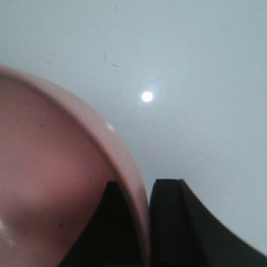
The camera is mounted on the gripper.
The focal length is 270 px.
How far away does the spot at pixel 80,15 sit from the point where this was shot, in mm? 407 millimetres.
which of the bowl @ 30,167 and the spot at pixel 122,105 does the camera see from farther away The spot at pixel 122,105 sits farther back.
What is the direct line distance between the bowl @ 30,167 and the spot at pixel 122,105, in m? 0.201 metres or so.
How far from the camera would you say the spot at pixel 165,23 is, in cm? Around 39.7 centimetres.
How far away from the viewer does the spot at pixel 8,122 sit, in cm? About 14.8 centimetres.
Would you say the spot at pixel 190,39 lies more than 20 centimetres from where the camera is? yes
